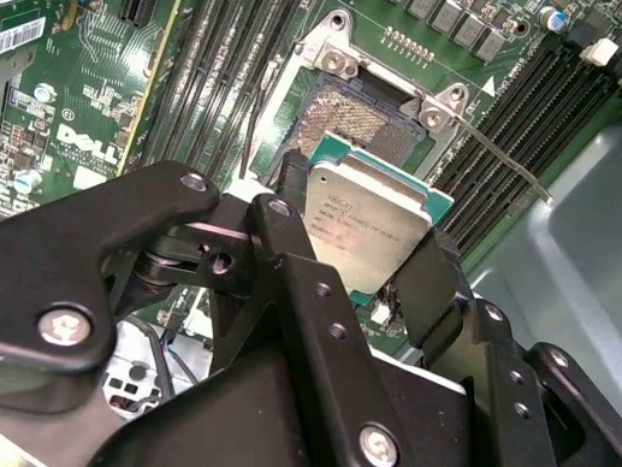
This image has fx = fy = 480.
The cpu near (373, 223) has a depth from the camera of 6.1 inches.
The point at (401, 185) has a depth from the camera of 6.0 inches.
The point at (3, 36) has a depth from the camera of 5.5 inches.
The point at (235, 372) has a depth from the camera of 2.9 inches.
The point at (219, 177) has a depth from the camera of 8.5 inches.
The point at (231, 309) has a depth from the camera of 4.6 inches.
